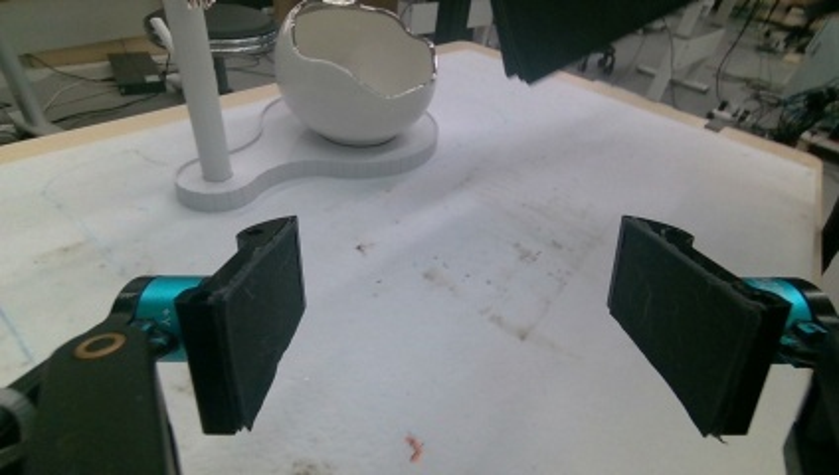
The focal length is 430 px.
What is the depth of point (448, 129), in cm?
46.4
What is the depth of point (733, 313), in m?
0.07
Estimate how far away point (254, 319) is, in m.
0.08
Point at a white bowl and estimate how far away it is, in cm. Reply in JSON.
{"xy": [339, 80], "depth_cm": 31.7}
